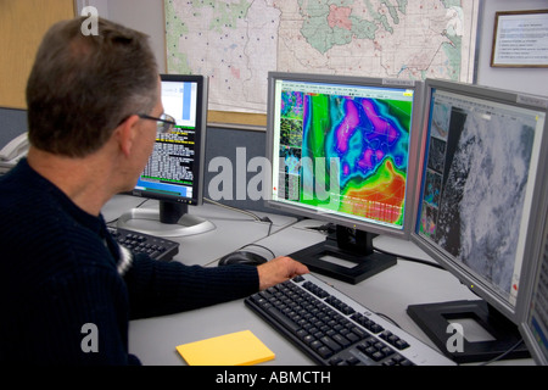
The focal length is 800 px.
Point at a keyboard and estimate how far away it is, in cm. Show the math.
Location: (337, 328)
Opposite edges: (250, 296), (447, 365)
Apparent span = √((447 - 250)² + (365 - 296)²) = 209 px
Actual span ≈ 37.0 cm
Depth = focal length × actual span / apparent span = 800 × 37.0 / 209 = 141.6 cm
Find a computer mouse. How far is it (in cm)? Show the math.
Location: (242, 258)
Opposite edges: (219, 260), (266, 258)
Apparent span = √((266 - 219)² + (260 - 258)²) = 47 px
Actual span ≈ 10.0 cm
Depth = focal length × actual span / apparent span = 800 × 10.0 / 47 = 170.2 cm
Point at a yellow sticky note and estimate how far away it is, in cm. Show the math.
Location: (227, 350)
Opposite edges: (179, 352), (273, 352)
Apparent span = 273 - 179 = 94 px
Actual span ≈ 16.3 cm
Depth = focal length × actual span / apparent span = 800 × 16.3 / 94 = 138.7 cm
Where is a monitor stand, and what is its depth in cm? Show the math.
Location: (469, 347)
Opposite edges: (407, 312), (526, 347)
Apparent span = √((526 - 407)² + (347 - 312)²) = 124 px
Actual span ≈ 22.5 cm
Depth = focal length × actual span / apparent span = 800 × 22.5 / 124 = 145.2 cm
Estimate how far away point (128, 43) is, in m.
1.28
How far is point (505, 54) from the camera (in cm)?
190.8
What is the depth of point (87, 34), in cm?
125.8
